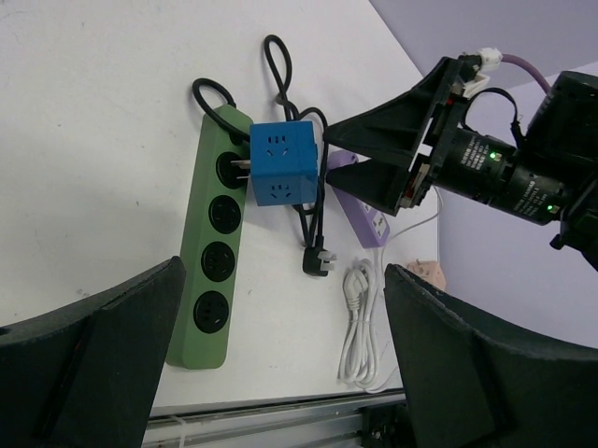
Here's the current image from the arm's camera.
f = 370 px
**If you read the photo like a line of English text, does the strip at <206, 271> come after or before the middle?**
before

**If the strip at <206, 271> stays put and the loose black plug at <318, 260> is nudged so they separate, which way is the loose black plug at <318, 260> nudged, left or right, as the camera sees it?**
right

